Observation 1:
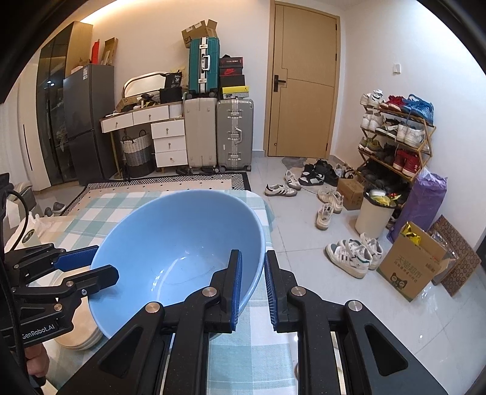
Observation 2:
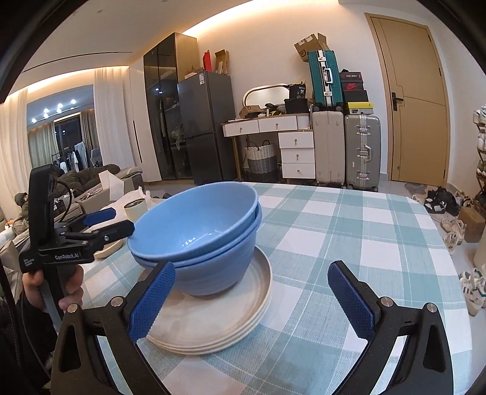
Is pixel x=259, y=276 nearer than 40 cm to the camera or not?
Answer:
yes
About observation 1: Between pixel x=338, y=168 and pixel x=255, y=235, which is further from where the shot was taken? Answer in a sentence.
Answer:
The more distant is pixel x=338, y=168.
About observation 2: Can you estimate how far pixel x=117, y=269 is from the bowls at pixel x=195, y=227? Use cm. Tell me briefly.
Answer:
Roughly 24.3 cm in a straight line.
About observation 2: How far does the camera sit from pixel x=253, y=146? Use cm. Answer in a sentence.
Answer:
It's roughly 249.2 cm from the lens.
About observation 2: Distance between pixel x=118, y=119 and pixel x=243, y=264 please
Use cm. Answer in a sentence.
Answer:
It comes to 347.2 cm.
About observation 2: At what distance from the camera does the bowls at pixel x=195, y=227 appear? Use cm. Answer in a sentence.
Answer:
The camera is 31.0 cm from the bowls at pixel x=195, y=227.
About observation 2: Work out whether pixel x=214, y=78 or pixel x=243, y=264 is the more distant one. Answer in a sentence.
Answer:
I'd go with pixel x=214, y=78.
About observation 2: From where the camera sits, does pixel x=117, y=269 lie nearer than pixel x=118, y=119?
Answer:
yes
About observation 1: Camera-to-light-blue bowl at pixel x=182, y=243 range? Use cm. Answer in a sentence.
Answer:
The depth is 22.1 cm.
